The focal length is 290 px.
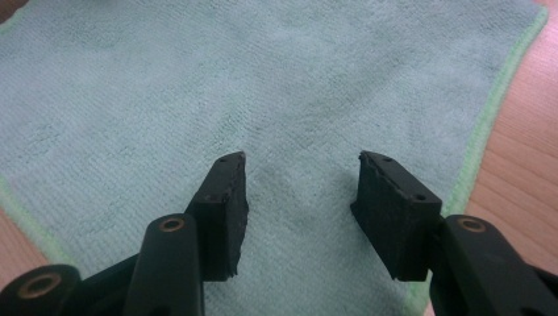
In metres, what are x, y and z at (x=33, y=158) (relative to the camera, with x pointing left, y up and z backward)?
(0.111, 0.000, -0.128)

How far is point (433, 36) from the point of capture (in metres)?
0.156

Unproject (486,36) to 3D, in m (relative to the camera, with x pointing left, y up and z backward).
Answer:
(-0.116, 0.068, -0.159)

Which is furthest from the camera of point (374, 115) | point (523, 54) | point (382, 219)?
point (523, 54)

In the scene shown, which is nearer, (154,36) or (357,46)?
(357,46)

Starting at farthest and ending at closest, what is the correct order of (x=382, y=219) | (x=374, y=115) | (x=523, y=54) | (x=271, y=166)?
(x=523, y=54), (x=374, y=115), (x=271, y=166), (x=382, y=219)

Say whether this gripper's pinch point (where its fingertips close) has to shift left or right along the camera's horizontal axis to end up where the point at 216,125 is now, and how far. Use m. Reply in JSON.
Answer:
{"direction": "left", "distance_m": 0.037}

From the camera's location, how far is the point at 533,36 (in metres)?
0.158

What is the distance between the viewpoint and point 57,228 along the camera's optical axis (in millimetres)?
111

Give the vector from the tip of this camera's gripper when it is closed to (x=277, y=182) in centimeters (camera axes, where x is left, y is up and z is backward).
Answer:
(0.9, -0.3, 0.6)

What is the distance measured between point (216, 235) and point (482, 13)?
0.196m

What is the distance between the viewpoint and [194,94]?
14.0 cm

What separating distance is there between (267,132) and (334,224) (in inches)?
1.68

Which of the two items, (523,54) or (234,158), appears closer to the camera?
(234,158)

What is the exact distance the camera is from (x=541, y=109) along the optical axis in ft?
0.434

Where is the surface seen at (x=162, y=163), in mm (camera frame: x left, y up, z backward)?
(46, -2, -112)

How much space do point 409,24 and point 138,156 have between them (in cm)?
15.5

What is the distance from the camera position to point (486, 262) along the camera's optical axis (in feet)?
0.177

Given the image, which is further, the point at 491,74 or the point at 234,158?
the point at 491,74

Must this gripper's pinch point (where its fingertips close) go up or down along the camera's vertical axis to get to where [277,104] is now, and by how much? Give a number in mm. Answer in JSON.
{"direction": "up", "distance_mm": 29}

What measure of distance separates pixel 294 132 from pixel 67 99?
12.2cm

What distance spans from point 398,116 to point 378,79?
0.074ft

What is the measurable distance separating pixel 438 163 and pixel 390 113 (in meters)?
0.030

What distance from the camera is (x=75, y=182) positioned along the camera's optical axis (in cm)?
12.2

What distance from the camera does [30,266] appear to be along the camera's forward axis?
102 millimetres

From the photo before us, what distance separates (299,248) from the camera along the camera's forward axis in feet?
0.294

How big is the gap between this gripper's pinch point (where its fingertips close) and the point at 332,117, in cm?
2.6
